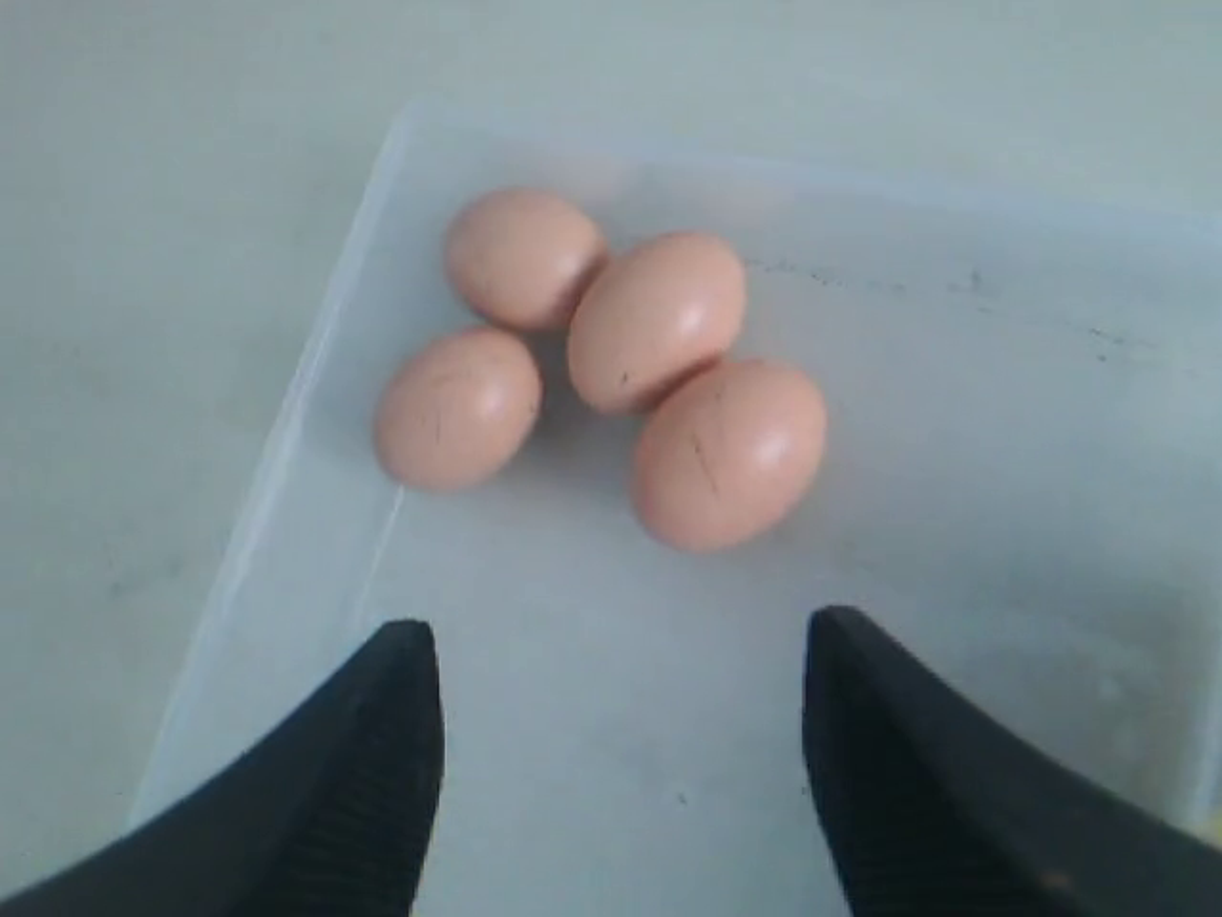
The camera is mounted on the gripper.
The brown egg located at 728,457 is approximately 5 cm in width.
Relative to the camera, the brown egg located at 728,457 sits at a depth of 23 cm.
